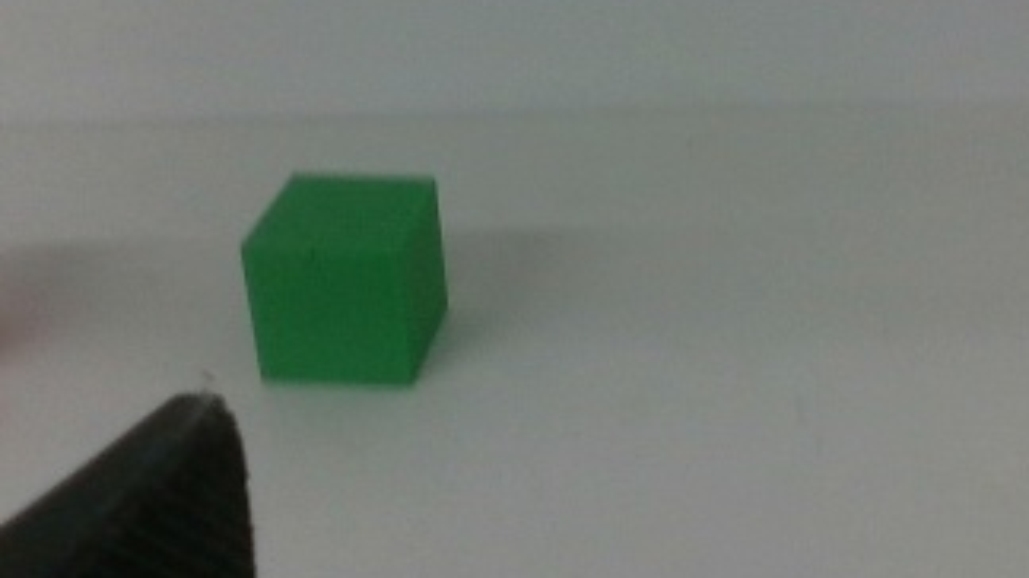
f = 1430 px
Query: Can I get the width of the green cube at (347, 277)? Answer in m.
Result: 0.067 m.
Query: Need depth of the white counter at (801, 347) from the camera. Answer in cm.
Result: 47.3 cm.
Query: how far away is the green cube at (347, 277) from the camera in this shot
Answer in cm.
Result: 44.7 cm.
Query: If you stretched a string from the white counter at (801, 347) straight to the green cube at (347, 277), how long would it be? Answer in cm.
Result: 15.0 cm.
